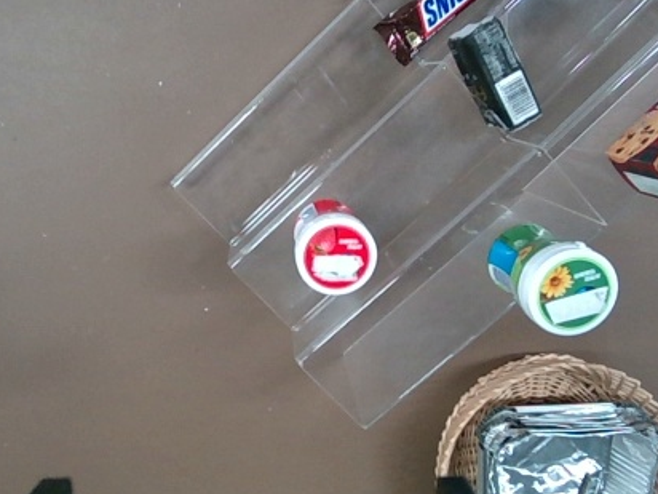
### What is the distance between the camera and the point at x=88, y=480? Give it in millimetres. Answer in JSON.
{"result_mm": 629}

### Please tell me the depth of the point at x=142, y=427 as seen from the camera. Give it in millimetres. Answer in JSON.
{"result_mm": 612}

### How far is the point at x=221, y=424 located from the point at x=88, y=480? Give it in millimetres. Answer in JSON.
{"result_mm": 151}

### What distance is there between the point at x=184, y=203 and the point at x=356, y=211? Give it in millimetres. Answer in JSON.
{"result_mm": 154}

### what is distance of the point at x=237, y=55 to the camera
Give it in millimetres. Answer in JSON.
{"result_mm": 533}

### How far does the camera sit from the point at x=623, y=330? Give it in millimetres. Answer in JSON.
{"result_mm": 630}

